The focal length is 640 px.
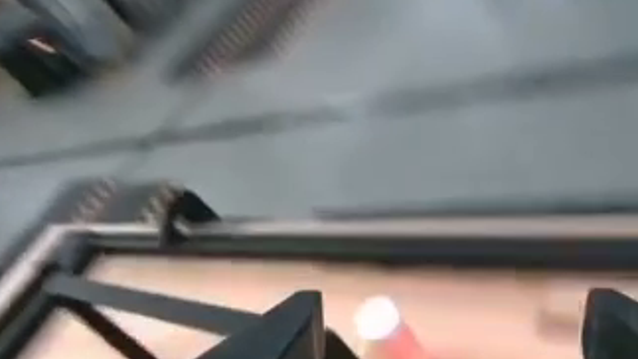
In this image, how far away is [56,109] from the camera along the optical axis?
385.7 centimetres

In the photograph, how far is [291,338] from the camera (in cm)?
8.3

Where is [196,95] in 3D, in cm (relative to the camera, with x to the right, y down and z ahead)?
(-57.6, -39.8, 310.0)

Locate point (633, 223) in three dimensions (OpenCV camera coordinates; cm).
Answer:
(19.6, 2.8, 37.0)

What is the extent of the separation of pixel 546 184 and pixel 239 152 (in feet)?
4.255

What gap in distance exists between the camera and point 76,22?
3.740m

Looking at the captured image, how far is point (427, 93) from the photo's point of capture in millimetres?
2151

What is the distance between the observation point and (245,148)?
8.145 feet

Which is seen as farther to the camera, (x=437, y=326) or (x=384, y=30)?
(x=384, y=30)

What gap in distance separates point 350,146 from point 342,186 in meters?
0.198

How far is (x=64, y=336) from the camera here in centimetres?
75.0

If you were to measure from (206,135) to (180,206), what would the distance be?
2143 millimetres

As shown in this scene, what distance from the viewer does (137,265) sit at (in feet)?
2.481

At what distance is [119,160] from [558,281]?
2.751 meters

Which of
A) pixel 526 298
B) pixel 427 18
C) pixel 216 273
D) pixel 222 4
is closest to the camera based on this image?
pixel 526 298

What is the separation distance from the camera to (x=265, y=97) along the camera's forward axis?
8.866ft

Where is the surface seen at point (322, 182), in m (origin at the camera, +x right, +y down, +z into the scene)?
(0.018, 0.012, 2.048)

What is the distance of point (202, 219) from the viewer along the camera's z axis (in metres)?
0.691

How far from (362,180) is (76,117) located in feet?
7.422

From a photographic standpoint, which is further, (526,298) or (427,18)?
(427,18)

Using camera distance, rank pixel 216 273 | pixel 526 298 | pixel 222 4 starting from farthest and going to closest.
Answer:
pixel 222 4 > pixel 216 273 > pixel 526 298

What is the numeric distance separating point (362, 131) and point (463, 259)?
1.730 metres

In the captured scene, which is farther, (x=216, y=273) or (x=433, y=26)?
(x=433, y=26)
